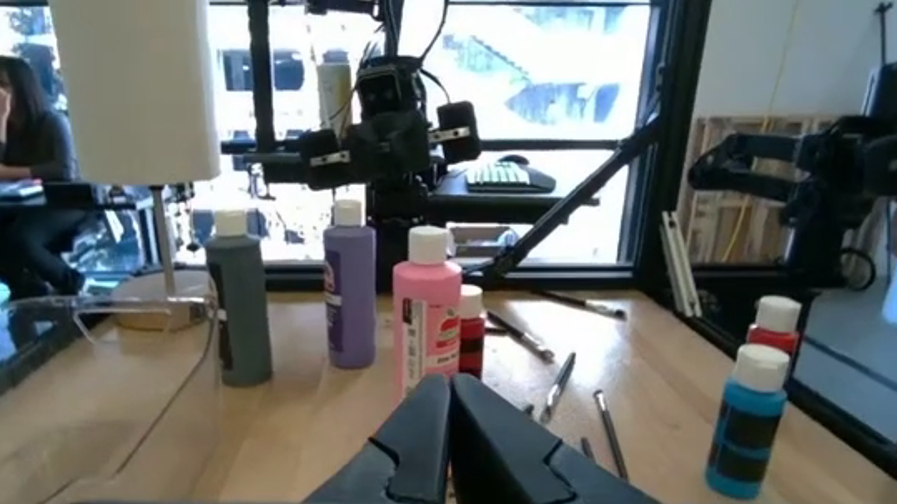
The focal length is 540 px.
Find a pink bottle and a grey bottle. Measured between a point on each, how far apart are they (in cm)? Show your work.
Pink bottle: at (428, 278), depth ~ 37.2 cm
Grey bottle: at (232, 248), depth ~ 46.1 cm
Offset in the image plane ~ 16.5 cm
Depth offset = 46.1 - 37.2 = 8.9 cm
Distance = sqrt(offset in the image plane**2 + depth offset**2) = sqrt(16.5**2 + 8.9**2) = 18.7 cm
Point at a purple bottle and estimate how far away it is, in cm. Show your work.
Location: (350, 237)
Edges: (350, 200), (350, 368)
Size in the image = 368 - 200 = 168 px
Real size ~ 16.5 cm
Depth = focal length * real size / size in the image = 540 * 16.5 / 168 = 53.0 cm
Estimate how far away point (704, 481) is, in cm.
37.1
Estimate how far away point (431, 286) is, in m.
0.37
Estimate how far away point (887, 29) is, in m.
3.04
